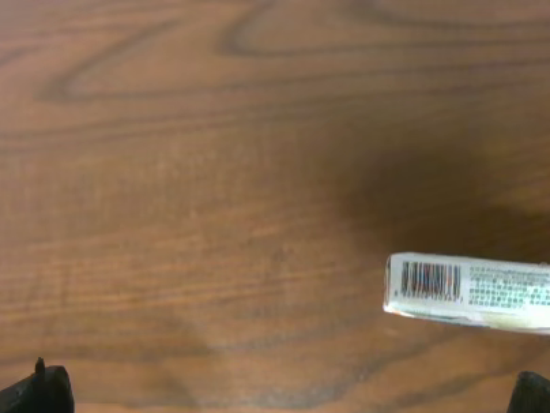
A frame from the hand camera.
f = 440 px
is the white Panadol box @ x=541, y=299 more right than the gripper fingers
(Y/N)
Y.
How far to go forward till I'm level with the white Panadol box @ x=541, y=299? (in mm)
91 mm.
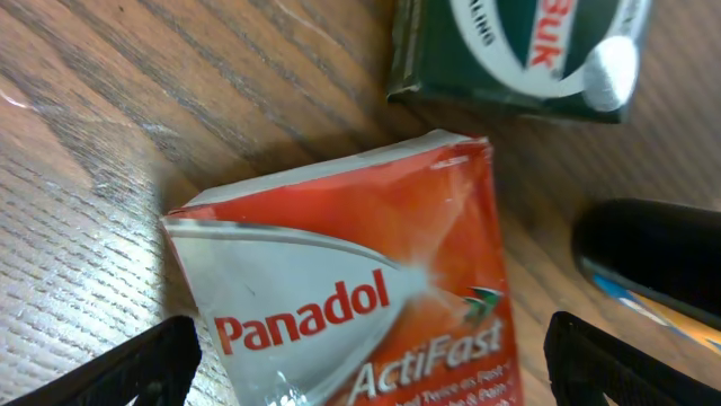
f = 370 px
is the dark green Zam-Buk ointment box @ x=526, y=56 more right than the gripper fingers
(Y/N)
Y.
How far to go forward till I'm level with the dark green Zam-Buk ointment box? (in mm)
22 mm.
